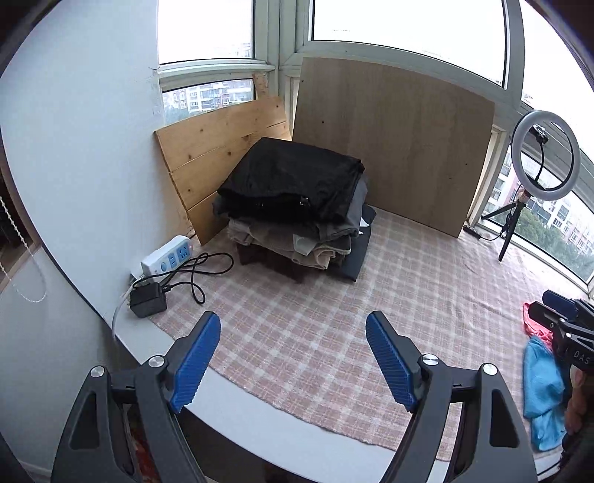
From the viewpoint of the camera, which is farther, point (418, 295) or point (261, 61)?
point (261, 61)

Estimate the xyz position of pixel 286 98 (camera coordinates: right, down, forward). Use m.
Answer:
(-0.025, -0.481, 0.604)

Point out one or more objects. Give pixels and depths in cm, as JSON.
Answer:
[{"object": "white power strip", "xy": [169, 256], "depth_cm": 38.5}, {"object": "smaller pine board", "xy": [208, 156], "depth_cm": 43.5}]

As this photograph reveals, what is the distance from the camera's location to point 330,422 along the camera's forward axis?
0.236m

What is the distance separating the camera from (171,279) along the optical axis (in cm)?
40.1

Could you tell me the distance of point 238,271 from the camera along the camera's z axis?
1.401 feet

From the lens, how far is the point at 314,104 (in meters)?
0.536

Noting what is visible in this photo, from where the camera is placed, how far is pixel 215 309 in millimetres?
363

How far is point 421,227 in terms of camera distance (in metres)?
0.543

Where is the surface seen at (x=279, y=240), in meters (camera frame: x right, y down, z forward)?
(-0.025, -0.019, 0.395)

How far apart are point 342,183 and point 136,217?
1.285 ft

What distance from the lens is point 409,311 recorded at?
36.2 centimetres

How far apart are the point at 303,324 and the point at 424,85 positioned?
0.601 m

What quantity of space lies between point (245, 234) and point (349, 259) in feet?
0.664

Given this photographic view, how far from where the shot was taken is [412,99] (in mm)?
410

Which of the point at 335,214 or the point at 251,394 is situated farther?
the point at 335,214

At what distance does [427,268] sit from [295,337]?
1.067 ft
